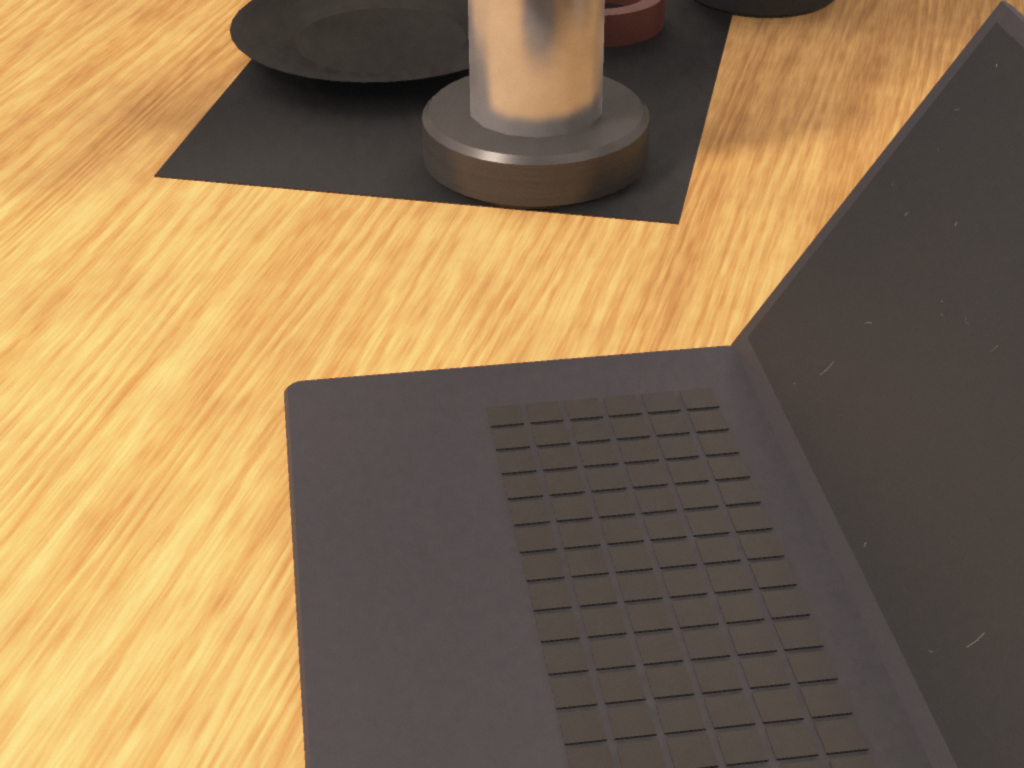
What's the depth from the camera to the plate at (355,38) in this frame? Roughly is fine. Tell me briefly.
Around 48 inches.
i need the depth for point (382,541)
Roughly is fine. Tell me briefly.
Somewhere near 29 inches.
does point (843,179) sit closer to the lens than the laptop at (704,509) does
no
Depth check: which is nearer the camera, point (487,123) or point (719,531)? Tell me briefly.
Should be point (719,531).
